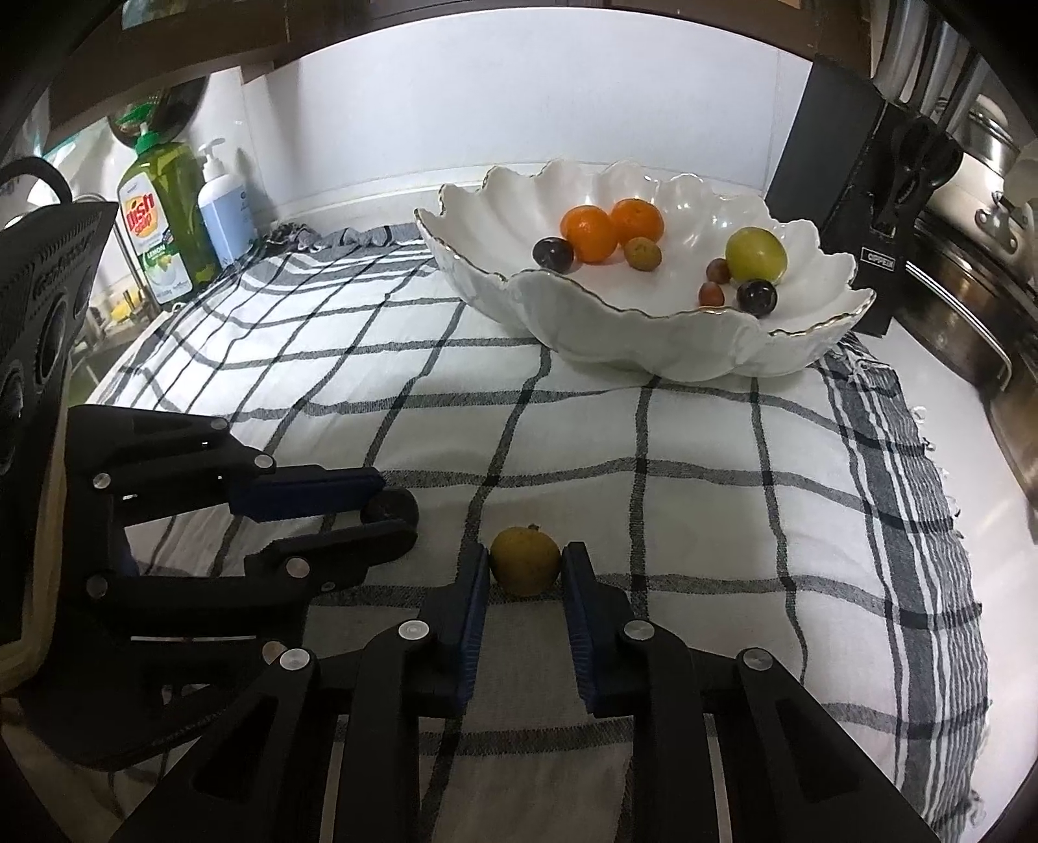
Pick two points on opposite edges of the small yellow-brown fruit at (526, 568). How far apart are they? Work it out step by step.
Actual size ≈ 2.3 cm
Edge pixels: (522, 525), (529, 597)
Size in pixels = sqrt((529 - 522)^2 + (597 - 525)^2) = 72 px
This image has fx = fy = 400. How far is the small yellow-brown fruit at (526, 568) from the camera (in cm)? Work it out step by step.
Depth = focal length * actual size / size in pixels = 400 * 2.3 / 72 = 12.8 cm
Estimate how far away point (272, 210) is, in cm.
36.6
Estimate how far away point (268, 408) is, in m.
0.199
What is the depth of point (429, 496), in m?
0.157
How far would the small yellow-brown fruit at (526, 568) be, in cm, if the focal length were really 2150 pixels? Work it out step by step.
Depth = focal length * actual size / size in pixels = 2150 * 2.3 / 72 = 68.7 cm
